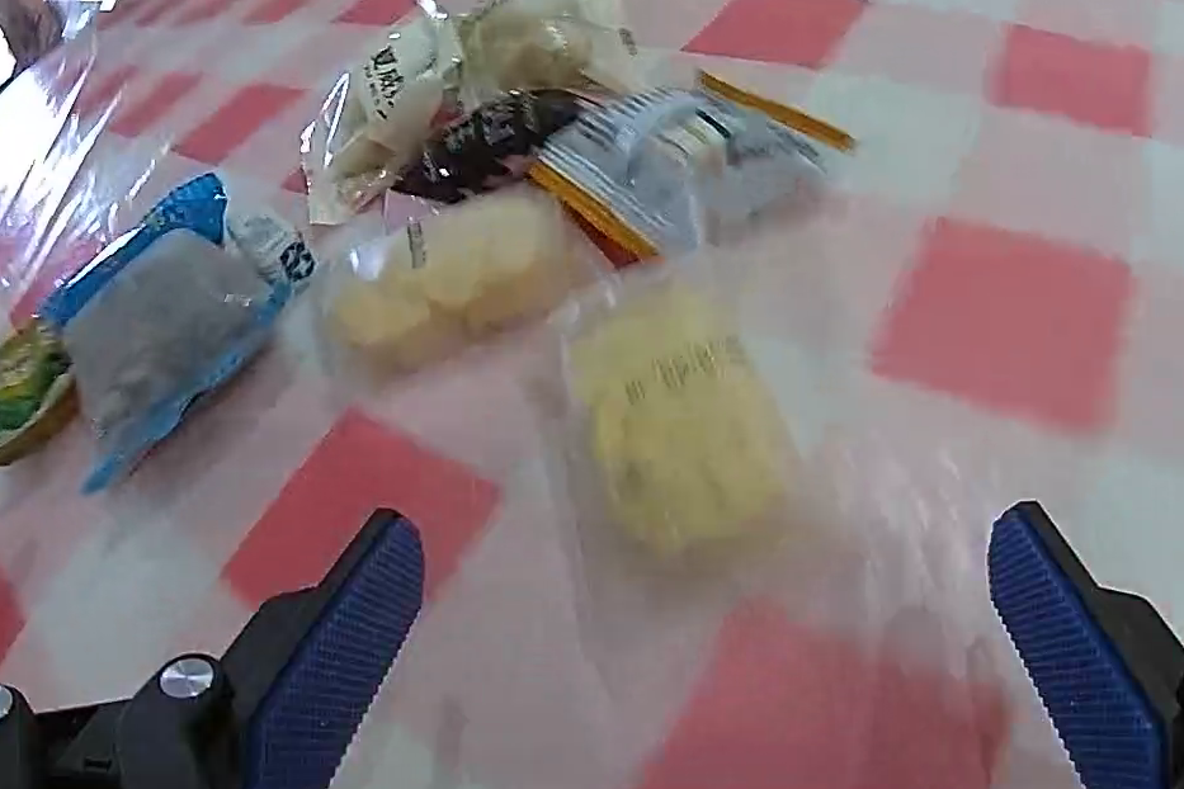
**If objects are stored in an array ordered by image column, with index 0 at the left, which gets index 0: the dark brown wrapper or the blue packet at (x=168, y=316)?**
the blue packet

**To give the dark brown wrapper more sideways clearance from the blue packet at (x=168, y=316), which way should the dark brown wrapper be slid in the image, left or right?**
right

